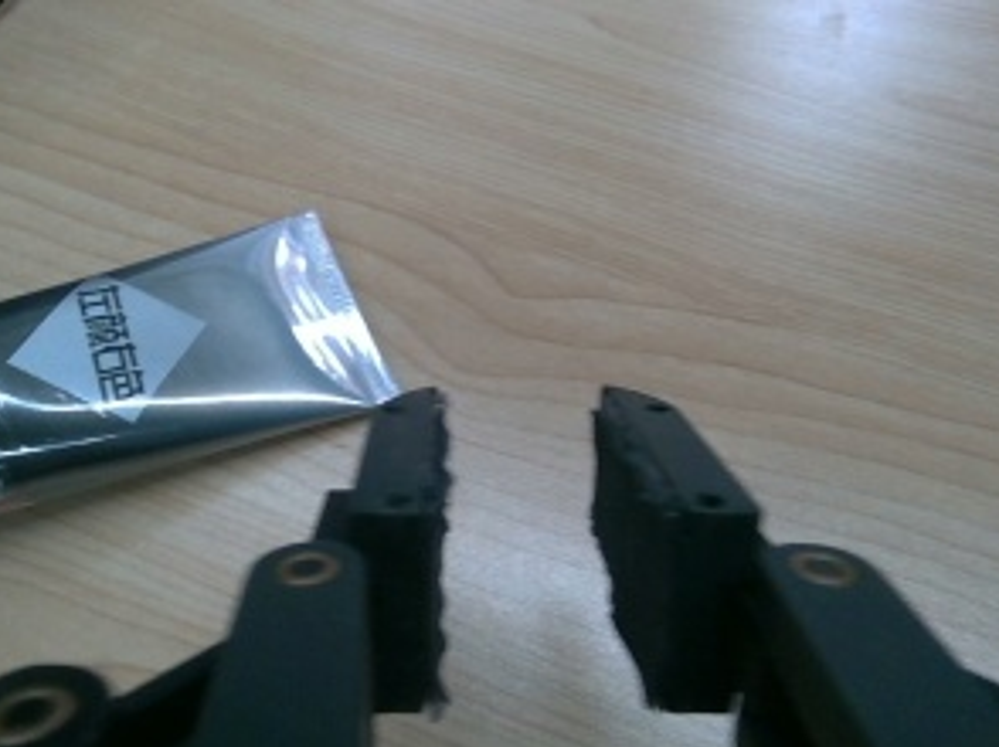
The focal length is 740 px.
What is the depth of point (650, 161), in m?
0.204
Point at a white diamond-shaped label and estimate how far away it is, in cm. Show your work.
Location: (110, 341)
Edge pixels: (49, 314), (167, 373)
Size in the image = sqrt((167 - 49)^2 + (373 - 314)^2) = 132 px
Real size: about 2.9 cm
Depth = focal length * real size / size in the image = 740 * 2.9 / 132 = 16.3 cm
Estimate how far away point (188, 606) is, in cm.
15.3
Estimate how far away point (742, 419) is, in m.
0.166
